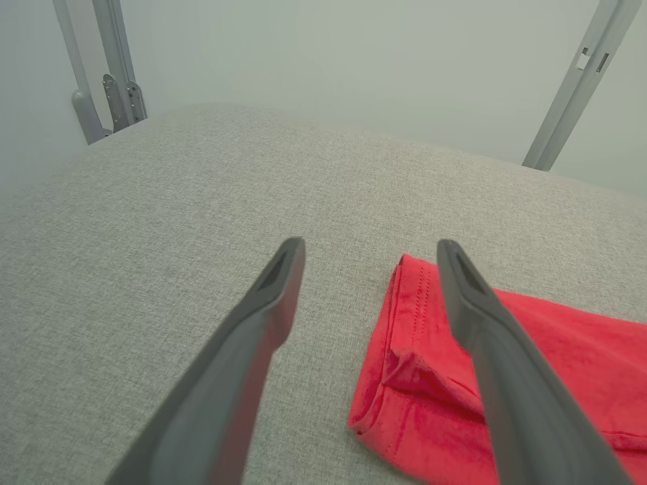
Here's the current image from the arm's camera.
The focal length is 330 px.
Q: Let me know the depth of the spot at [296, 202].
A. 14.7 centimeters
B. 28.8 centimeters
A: B
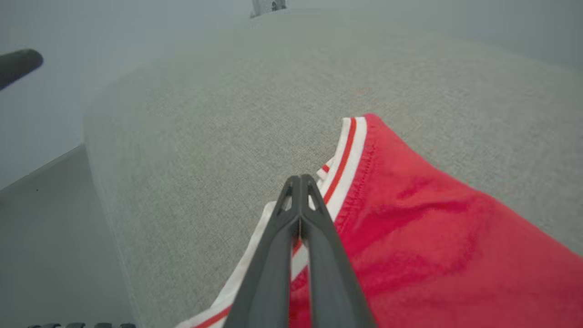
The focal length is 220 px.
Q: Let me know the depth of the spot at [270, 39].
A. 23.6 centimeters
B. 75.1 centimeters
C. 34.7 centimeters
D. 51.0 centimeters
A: C
